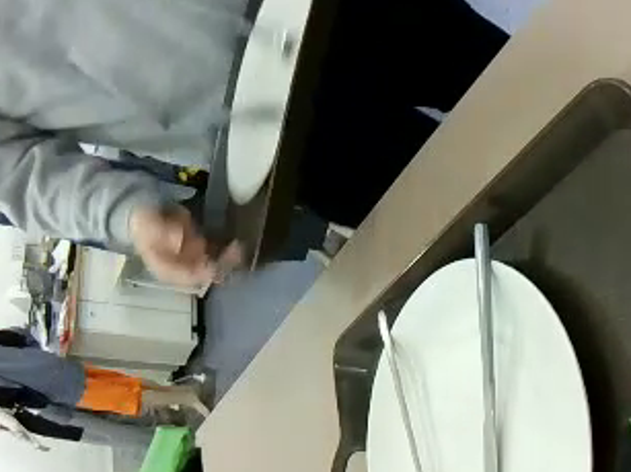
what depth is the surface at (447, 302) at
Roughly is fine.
20 inches.
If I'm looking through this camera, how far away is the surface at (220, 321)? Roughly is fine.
171 inches.
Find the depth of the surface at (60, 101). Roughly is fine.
31 inches.
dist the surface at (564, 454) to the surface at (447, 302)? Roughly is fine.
6 inches.
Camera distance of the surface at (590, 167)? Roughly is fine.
16 inches.
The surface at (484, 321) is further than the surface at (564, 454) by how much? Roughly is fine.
3 inches.
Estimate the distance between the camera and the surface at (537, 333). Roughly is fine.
17 inches.
